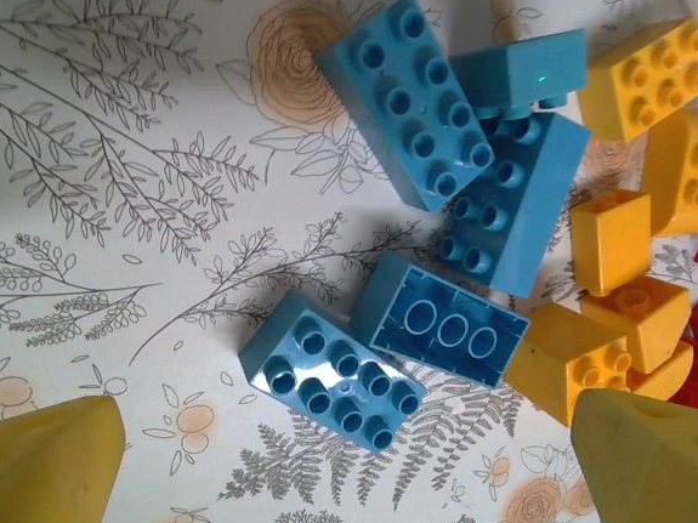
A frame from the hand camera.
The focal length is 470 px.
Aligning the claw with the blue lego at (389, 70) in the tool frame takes 1.4 cm right and 5.6 cm up.
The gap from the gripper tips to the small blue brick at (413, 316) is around 8.3 cm.
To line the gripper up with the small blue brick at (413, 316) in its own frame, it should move 2.5 cm right and 2.8 cm down.
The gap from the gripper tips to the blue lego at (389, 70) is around 10.1 cm.
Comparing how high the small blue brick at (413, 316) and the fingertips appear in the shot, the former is higher.
